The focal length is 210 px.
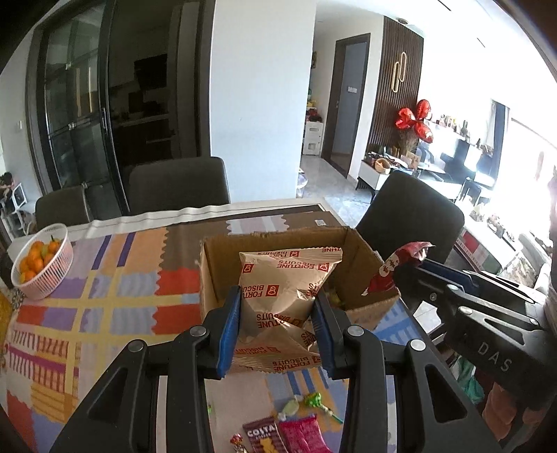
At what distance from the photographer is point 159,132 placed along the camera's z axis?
2.578 meters

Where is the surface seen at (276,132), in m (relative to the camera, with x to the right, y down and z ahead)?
(0.001, -0.669, 1.260)

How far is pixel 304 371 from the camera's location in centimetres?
28.7

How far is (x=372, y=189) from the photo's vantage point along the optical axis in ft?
7.604

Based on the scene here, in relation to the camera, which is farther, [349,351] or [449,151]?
[449,151]

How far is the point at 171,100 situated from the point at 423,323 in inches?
91.59

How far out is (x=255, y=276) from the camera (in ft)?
0.377

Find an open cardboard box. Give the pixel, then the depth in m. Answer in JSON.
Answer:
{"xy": [368, 307], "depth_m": 0.213}

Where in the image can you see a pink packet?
(306, 433)

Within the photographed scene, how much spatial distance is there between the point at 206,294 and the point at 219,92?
121.3 centimetres

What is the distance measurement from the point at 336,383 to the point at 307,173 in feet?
9.351

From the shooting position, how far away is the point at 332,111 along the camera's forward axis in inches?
118.24

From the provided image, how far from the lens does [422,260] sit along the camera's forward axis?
123 mm

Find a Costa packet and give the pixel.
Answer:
(259, 435)

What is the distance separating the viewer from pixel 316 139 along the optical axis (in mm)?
3352

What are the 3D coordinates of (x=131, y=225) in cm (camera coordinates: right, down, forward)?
(-43.6, -3.4, 53.7)

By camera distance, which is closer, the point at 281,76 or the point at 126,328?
the point at 126,328

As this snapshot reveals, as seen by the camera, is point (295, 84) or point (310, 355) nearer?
point (310, 355)

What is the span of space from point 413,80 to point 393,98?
17.37 inches

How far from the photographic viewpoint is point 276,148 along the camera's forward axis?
1.329 metres
